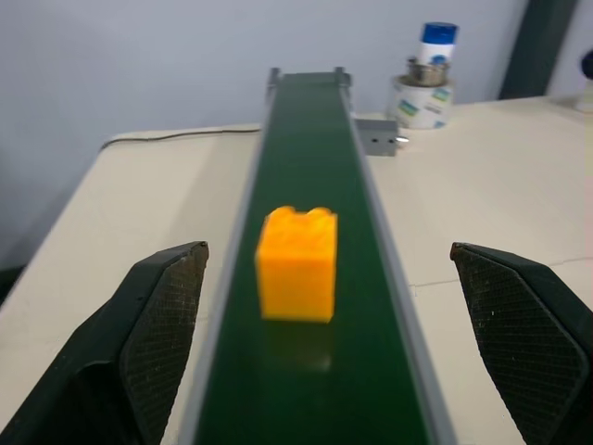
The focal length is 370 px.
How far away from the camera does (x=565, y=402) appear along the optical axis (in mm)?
60

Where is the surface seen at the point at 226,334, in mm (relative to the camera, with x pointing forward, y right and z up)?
(159, -30, -47)

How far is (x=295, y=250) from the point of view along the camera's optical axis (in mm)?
147

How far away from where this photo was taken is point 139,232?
359 millimetres

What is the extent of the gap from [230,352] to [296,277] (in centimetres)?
4.2

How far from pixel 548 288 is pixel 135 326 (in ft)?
0.249

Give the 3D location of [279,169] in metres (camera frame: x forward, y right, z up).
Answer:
(0.289, -0.013, 0.044)

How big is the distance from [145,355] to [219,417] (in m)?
0.081

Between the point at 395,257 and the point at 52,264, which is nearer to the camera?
the point at 395,257

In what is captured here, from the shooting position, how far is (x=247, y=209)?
0.788 feet

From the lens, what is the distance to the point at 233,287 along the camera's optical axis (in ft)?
0.594

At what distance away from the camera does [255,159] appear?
30.8 centimetres

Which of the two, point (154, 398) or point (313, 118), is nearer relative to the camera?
point (154, 398)

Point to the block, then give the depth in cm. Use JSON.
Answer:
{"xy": [297, 263], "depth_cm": 14.6}

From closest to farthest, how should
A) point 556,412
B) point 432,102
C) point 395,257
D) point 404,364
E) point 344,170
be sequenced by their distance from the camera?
1. point 556,412
2. point 404,364
3. point 395,257
4. point 344,170
5. point 432,102

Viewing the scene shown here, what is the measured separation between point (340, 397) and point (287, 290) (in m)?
0.046

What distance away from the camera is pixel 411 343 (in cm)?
15.4

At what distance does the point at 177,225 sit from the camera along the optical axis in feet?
1.197
